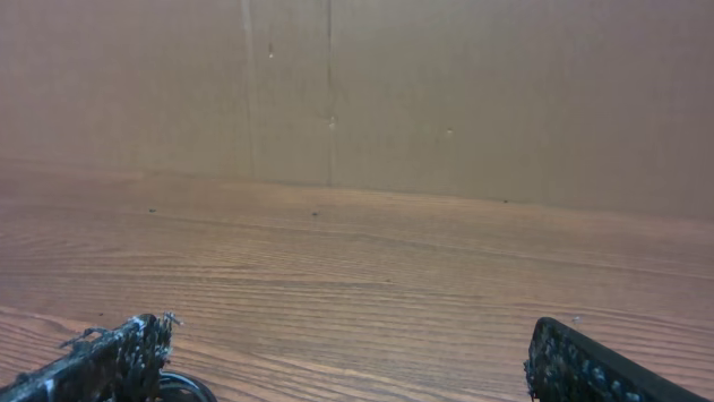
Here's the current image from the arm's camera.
What is the distance between the camera and the spot at pixel x=642, y=333 (centimeters)? Return JSON. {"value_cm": 34.3}
What's the range from the camera to the spot at pixel x=335, y=284 (centimeters)? Return JSON. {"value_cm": 40.7}
Between the spot at pixel x=403, y=375 and the spot at pixel x=291, y=227, which is further from where the shot was taken? Return JSON. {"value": "spot at pixel x=291, y=227"}
Need to know the nearer one: the spot at pixel x=94, y=284 or the spot at pixel x=135, y=353. Return JSON. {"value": "spot at pixel x=135, y=353"}
